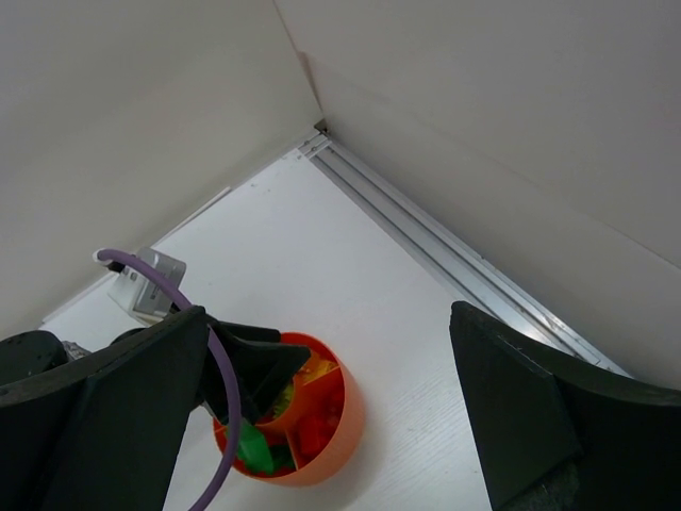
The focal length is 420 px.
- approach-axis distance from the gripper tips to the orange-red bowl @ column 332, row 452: 3.2cm
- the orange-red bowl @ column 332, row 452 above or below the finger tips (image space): below
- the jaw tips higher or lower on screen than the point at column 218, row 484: higher
